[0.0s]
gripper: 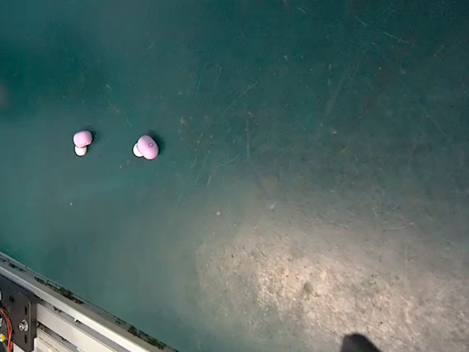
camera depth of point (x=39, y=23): 41.9 cm
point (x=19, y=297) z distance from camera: 47.6 cm
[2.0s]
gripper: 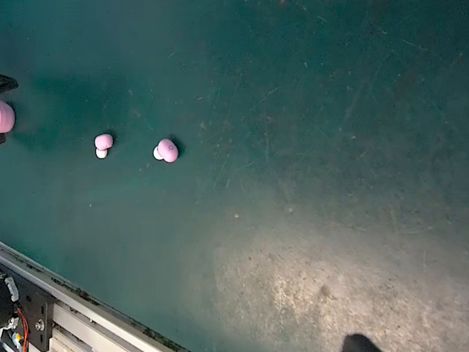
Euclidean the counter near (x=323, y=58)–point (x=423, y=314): 16.3 cm
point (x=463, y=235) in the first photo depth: 24.7 cm
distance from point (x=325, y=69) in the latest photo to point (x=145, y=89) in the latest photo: 17.6 cm
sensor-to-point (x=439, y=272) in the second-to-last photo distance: 25.5 cm
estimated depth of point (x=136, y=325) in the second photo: 42.4 cm
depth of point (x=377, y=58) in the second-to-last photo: 25.4 cm
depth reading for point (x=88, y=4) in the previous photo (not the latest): 37.5 cm
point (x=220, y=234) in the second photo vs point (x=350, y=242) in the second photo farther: point (x=220, y=234) in the second photo
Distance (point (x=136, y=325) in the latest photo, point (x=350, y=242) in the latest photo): 25.1 cm
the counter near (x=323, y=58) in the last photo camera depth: 28.6 cm
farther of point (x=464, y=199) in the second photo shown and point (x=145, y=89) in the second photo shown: point (x=145, y=89) in the second photo shown
